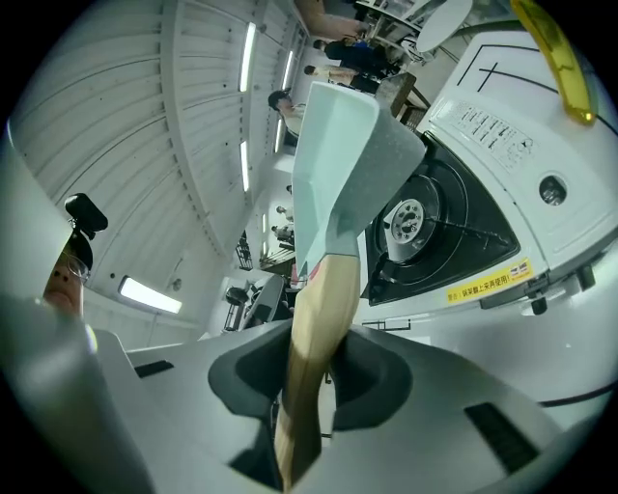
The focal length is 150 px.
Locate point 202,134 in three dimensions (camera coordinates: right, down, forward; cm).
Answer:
(-194.3, -202.0, 184.1)

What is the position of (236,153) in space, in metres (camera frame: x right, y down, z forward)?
(-2.029, -2.537, 3.289)

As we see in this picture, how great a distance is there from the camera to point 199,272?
3.00 meters

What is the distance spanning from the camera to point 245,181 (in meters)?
3.45

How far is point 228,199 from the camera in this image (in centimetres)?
368.9

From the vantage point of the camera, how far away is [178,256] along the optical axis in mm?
2175

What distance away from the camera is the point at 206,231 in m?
3.00

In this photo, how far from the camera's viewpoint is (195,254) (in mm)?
2749

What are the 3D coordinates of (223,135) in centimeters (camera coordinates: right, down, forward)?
(-192.8, -246.9, 244.9)

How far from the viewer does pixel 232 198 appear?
3903mm

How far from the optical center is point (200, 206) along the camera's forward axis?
7.834ft

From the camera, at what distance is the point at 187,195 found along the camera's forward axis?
208.4 cm
